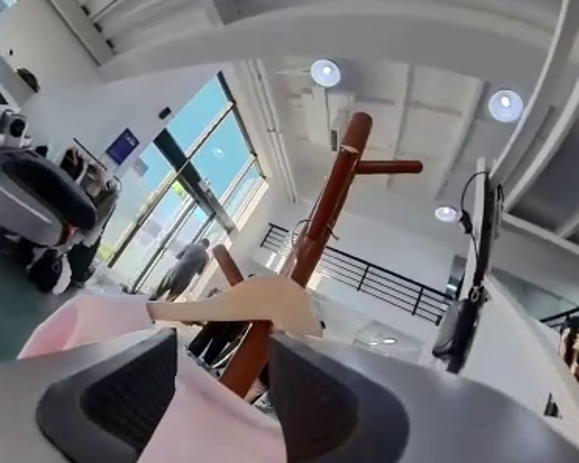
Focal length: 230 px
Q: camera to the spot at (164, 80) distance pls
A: About 245.8 cm
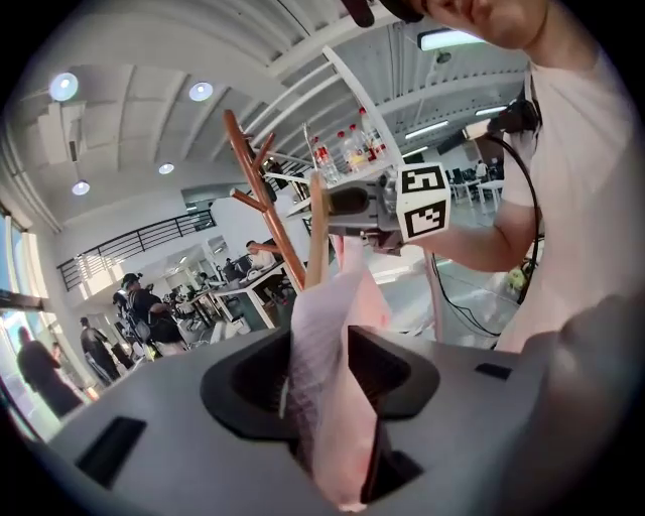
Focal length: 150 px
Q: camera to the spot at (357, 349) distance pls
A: About 8.0 cm
